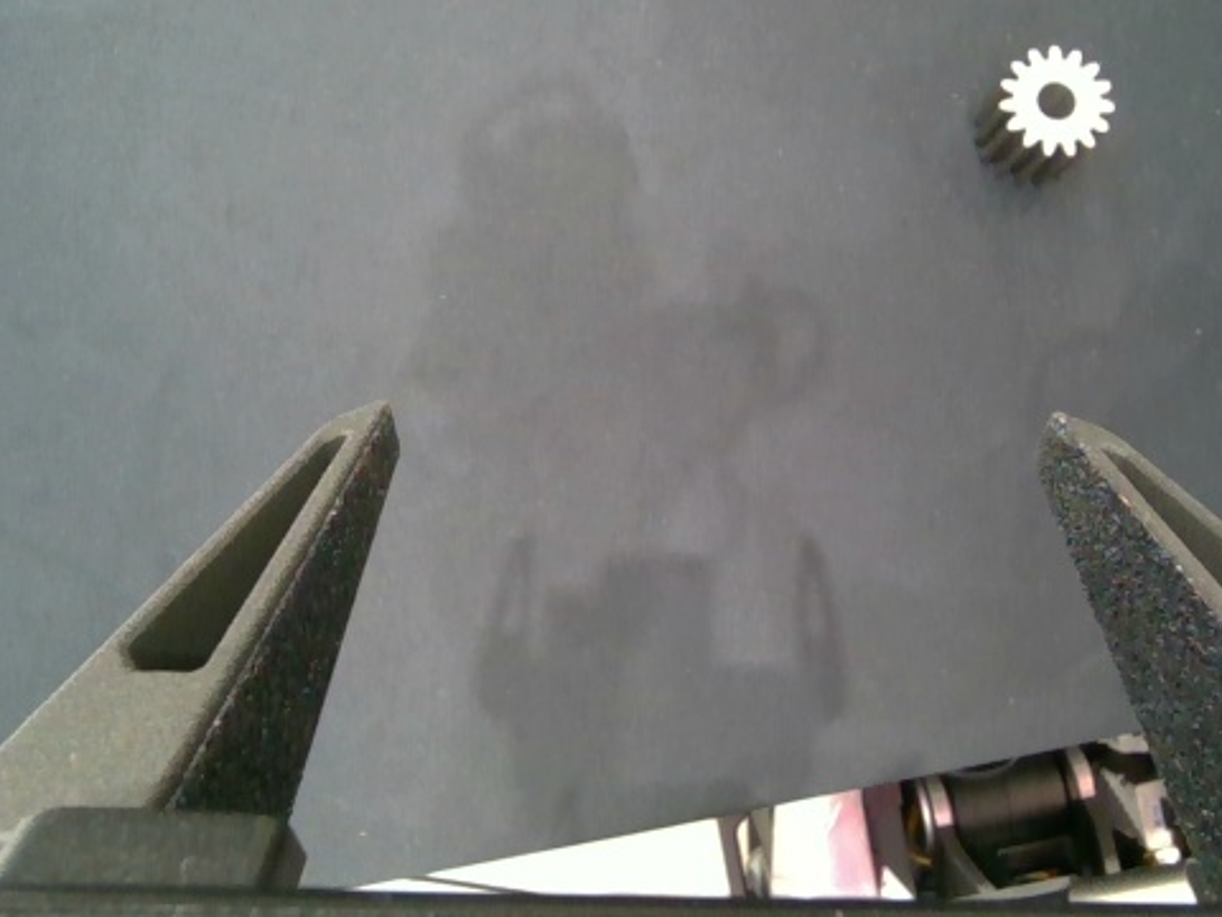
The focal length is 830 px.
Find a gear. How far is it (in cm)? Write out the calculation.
Pixel: (1042, 118)
Edges: (1001, 86), (1092, 146)
Apparent span = sqrt((1092 - 1001)^2 + (146 - 86)^2) = 109 px
Real span: about 4.0 cm
Distance = focal length * real span / apparent span = 830 * 4.0 / 109 = 30.5 cm
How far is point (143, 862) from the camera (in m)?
0.06
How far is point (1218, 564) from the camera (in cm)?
9.5
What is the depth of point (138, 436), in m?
0.31
